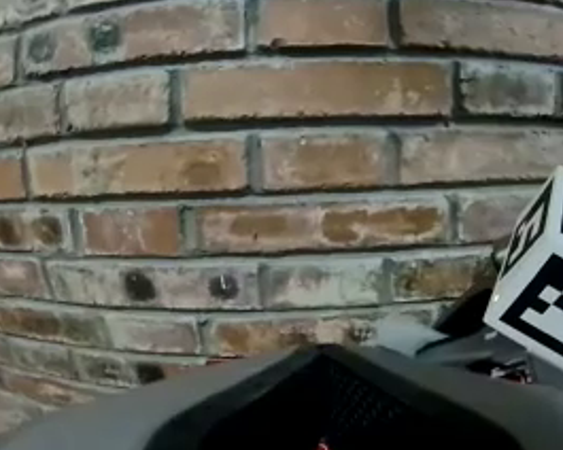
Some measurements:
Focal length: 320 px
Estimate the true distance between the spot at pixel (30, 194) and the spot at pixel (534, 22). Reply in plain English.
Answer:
The distance of the spot at pixel (30, 194) from the spot at pixel (534, 22) is about 532 mm.
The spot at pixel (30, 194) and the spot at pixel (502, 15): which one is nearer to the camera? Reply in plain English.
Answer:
When the spot at pixel (30, 194) and the spot at pixel (502, 15) are compared by distance to the camera, the closer is the spot at pixel (502, 15).
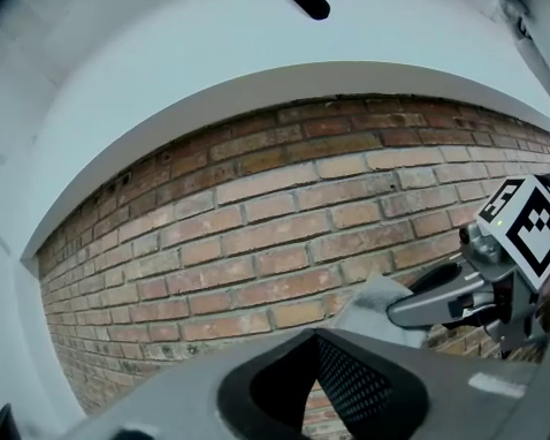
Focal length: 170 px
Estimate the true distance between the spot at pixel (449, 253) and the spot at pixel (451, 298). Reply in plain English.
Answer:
The distance of the spot at pixel (449, 253) from the spot at pixel (451, 298) is about 327 mm.
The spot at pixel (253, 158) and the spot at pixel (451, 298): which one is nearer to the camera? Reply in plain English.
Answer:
When the spot at pixel (253, 158) and the spot at pixel (451, 298) are compared by distance to the camera, the closer is the spot at pixel (451, 298).
